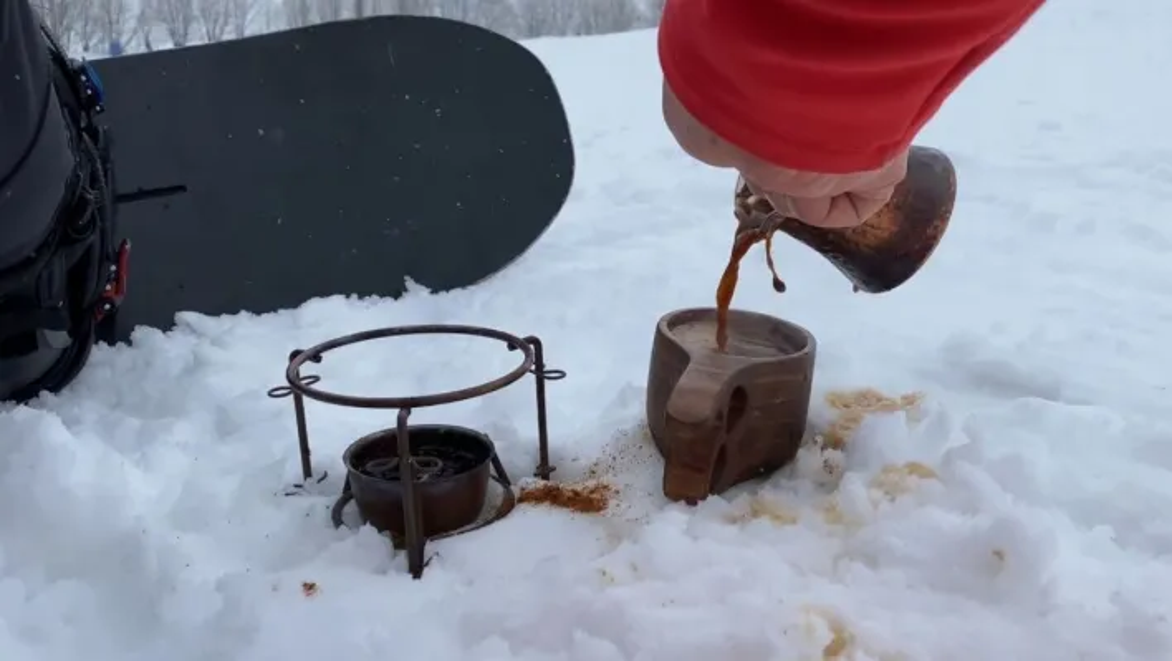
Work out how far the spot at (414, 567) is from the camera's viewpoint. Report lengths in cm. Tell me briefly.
The distance between the lens and the spot at (414, 567) is 76.6 centimeters.
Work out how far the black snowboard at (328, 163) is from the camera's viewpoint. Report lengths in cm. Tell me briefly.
The distance between the lens and the black snowboard at (328, 163) is 121.9 centimeters.
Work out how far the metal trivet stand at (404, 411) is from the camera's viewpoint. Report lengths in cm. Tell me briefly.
The distance between the lens and the metal trivet stand at (404, 411) is 76.0 centimeters.
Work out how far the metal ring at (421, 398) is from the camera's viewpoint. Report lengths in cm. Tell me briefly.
The distance between the lens and the metal ring at (421, 398) is 76.7 centimeters.
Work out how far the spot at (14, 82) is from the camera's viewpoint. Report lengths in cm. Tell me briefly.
The distance between the lens and the spot at (14, 82) is 79.6 centimeters.
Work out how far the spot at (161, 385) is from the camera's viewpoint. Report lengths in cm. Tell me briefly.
The distance between the lens and the spot at (161, 385) is 100.9 centimeters.
